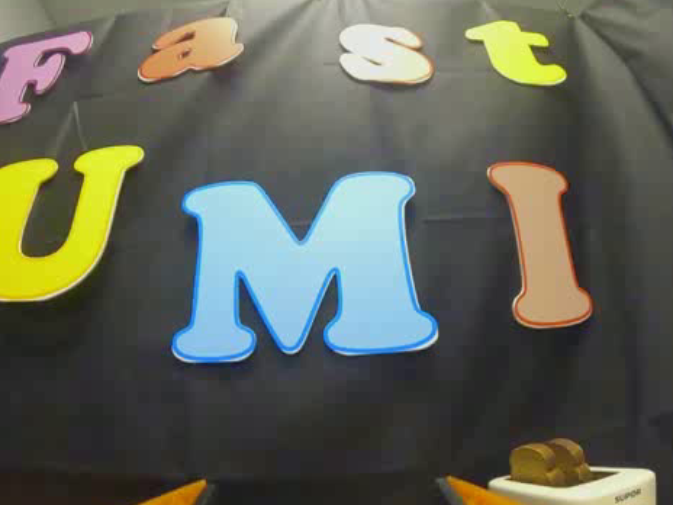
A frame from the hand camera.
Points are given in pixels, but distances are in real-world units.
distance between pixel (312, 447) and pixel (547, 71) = 99 cm.
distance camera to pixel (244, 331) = 61 cm.
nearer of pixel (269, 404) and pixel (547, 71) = Pixel (269, 404).
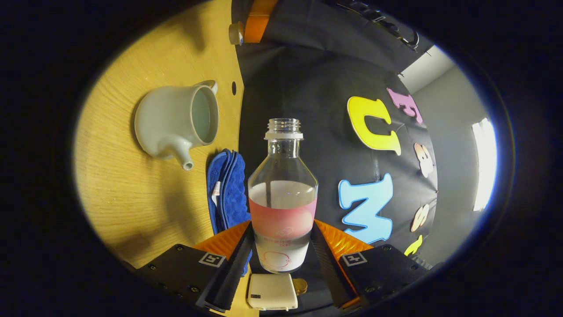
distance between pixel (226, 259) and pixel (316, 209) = 43 cm.
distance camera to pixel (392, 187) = 50 cm.
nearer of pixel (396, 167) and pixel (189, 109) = Pixel (189, 109).
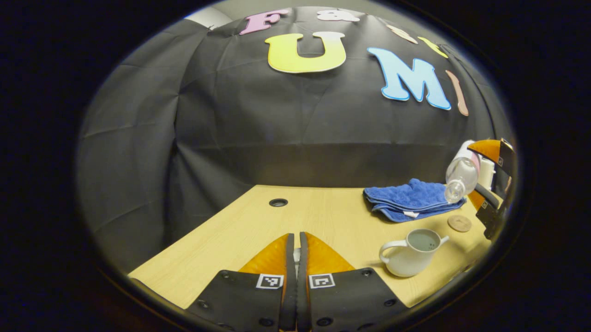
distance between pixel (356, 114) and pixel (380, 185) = 32 cm.
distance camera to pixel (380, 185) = 51 cm.
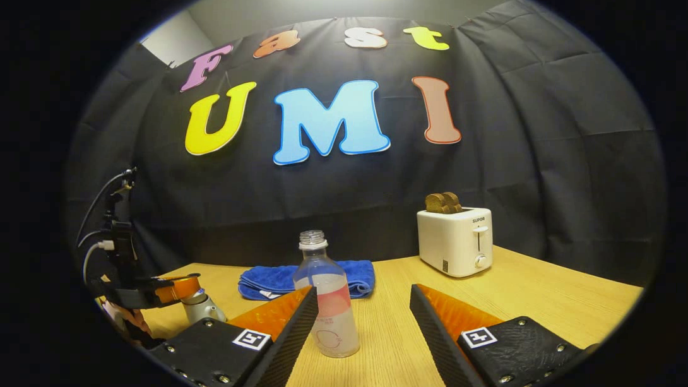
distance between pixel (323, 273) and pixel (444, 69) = 93 cm.
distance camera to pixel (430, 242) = 47 cm.
